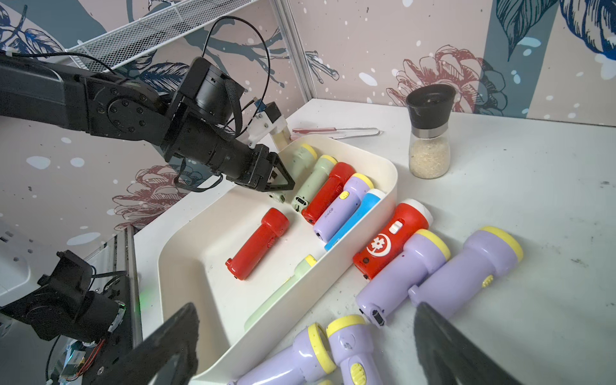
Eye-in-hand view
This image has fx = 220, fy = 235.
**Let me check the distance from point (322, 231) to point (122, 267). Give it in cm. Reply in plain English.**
They're about 49.9cm apart.

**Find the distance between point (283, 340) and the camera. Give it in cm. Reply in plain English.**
27.9cm.

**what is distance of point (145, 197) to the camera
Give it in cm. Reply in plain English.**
I'd say 63.7cm.

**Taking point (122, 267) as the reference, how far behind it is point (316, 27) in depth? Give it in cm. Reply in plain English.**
Approximately 16.1cm.

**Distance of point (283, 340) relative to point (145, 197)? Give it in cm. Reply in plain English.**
It's about 59.4cm.

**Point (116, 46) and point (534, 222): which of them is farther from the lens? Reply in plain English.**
Point (116, 46) is deeper.

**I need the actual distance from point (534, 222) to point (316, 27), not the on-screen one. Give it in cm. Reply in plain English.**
Looks like 68.9cm.

